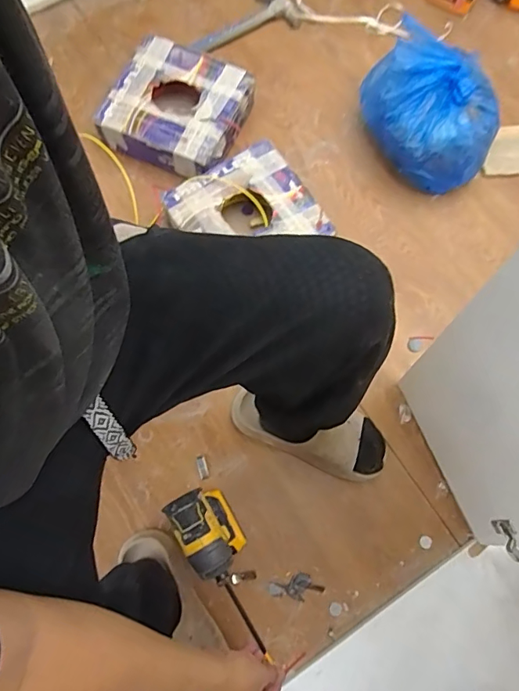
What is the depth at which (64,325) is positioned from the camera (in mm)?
364

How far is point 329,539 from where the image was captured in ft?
2.72

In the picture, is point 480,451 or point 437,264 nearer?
point 480,451

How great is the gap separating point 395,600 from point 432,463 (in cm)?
25.2

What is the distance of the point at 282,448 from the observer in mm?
859

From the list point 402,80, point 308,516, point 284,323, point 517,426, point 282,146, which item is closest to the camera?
point 284,323

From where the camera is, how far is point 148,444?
88.9 cm

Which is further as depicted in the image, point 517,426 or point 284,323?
point 517,426

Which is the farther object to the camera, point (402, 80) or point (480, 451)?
point (402, 80)

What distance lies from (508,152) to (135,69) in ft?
2.81

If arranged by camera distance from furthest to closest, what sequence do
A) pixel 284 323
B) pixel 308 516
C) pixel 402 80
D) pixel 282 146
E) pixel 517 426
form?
pixel 282 146 → pixel 402 80 → pixel 308 516 → pixel 517 426 → pixel 284 323

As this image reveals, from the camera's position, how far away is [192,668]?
18.01 inches

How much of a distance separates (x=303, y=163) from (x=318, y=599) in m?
0.90

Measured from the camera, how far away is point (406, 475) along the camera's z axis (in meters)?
0.87

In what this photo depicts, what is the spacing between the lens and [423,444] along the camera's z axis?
2.895 feet

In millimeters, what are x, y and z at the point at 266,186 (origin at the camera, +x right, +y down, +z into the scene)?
(15, -318, 964)

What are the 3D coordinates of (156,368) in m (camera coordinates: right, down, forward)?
(-0.102, 0.024, 0.471)

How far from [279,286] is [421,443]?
59.1 centimetres

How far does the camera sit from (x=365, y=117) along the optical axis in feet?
3.41

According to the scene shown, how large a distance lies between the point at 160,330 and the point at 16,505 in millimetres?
208

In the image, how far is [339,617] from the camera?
78.9 centimetres

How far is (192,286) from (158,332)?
0.06 m

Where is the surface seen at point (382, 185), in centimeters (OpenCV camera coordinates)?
(27.5, -35.4, 106.0)
